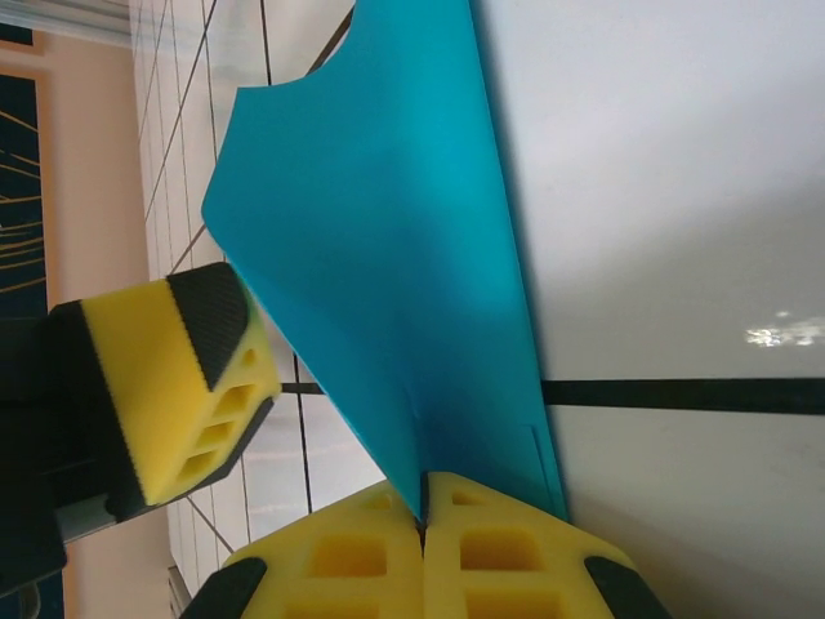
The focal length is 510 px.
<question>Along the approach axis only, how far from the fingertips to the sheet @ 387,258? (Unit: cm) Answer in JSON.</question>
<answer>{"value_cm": 2.4}</answer>
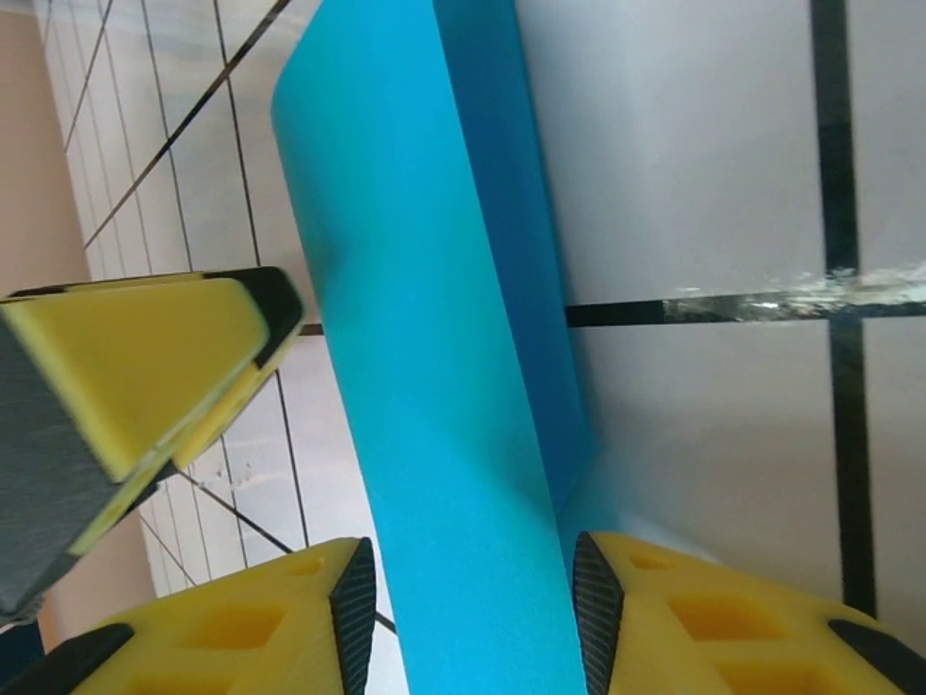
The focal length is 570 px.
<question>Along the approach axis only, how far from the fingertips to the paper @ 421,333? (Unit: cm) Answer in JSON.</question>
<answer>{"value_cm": 3.8}</answer>
